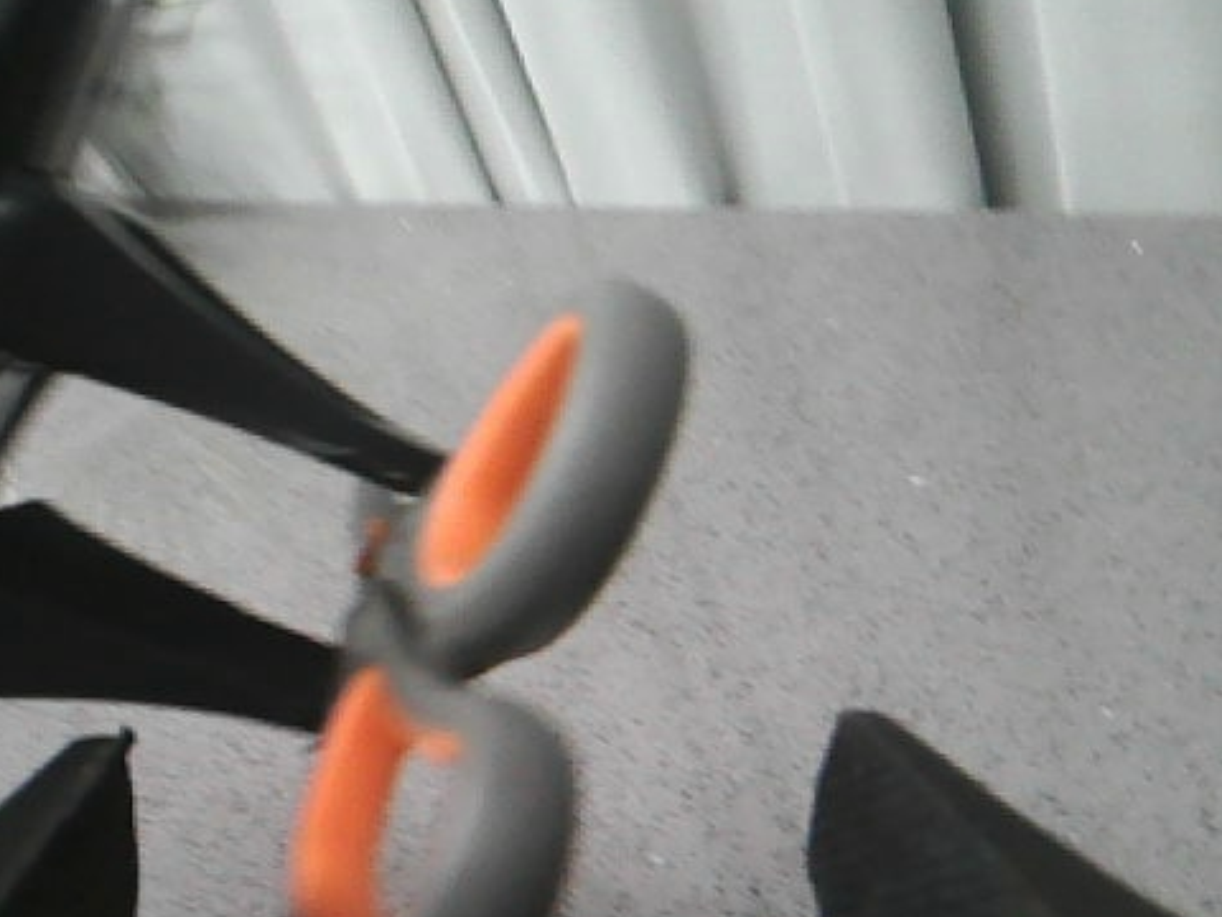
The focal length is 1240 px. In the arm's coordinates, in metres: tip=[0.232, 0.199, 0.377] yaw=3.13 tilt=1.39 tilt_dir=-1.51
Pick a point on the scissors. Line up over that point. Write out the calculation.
Scissors: at (484, 566)
Where the gripper would land: (488, 813)
Error right in the picture ≈ 0.004 m
Error up in the picture ≈ 0.026 m
Picture right, in the arm's axes = (cos(yaw), sin(yaw)) = (cos(3.13), sin(3.13)) = (-1.000, 0.012)
Picture up, in the arm's axes = (-sin(yaw), cos(yaw)) = (-0.012, -1.000)
Move = error right * picture right + error up * picture up = 0.004 * (-1.000, 0.012) + 0.026 * (-0.012, -1.000) = (-0.004, -0.026) m
Target = tip + move = (0.232, 0.199) + (-0.004, -0.026) = (0.228, 0.173) m
Distance to move = sqrt((-0.004)^2 + (-0.026)^2) = 0.026 m
Lined up already (within 0.02 m)? 0.026 >= 0.02, so no
